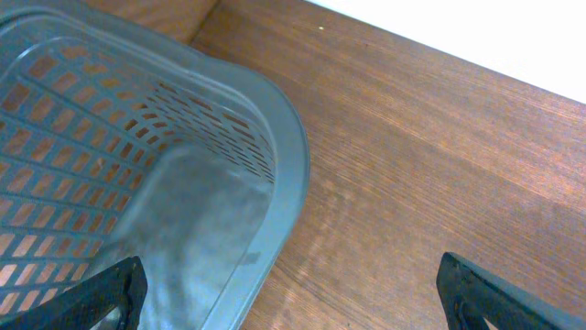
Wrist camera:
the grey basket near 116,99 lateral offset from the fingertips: left 21.0 cm
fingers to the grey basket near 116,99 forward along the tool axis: 27.6 cm
